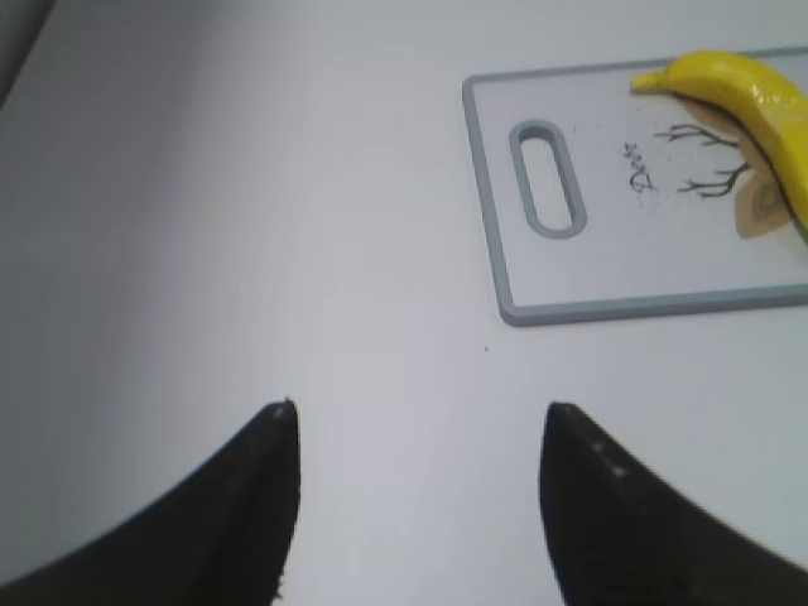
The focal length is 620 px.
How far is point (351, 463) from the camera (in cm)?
33.6
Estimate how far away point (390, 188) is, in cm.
44.8
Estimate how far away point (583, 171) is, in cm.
44.1
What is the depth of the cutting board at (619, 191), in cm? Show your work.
Actual size ≈ 19.8 cm
Endpoints: (482, 202), (772, 179)
Size in pixels = √((772 − 482)² + (202 − 179)²) = 291 px
Depth = focal length × actual size ÷ size in pixels = 620 × 19.8 ÷ 291 = 42.2 cm
